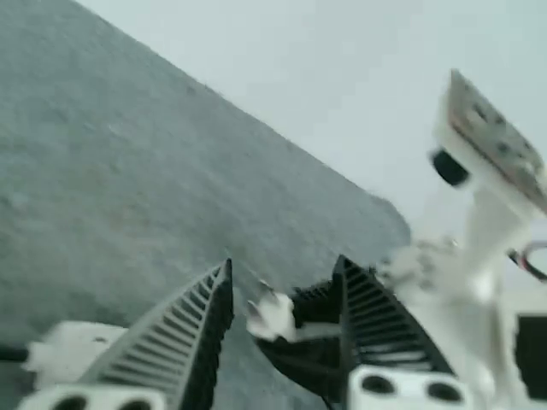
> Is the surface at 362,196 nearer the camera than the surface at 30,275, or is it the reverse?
Looks like the surface at 30,275.
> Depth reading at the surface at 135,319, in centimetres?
Its depth is about 22.5 cm.
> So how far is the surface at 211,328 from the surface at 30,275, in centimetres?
That's roughly 14.5 cm.
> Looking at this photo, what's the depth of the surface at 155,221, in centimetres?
28.3 cm from the camera.
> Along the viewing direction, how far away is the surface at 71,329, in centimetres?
Estimated at 17.8 cm.
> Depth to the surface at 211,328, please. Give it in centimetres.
About 9.9 cm.
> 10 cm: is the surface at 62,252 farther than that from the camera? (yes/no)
Yes.
